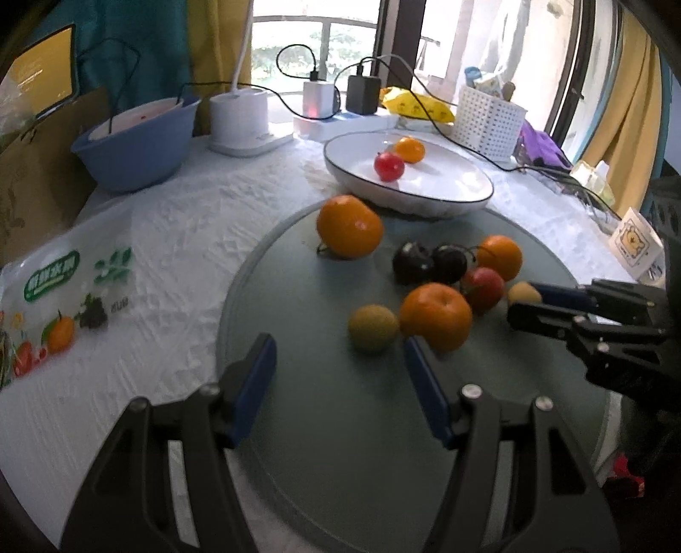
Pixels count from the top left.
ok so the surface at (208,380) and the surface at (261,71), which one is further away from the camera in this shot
the surface at (261,71)
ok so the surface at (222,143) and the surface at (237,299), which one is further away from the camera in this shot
the surface at (222,143)
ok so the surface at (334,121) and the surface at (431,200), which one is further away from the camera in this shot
the surface at (334,121)
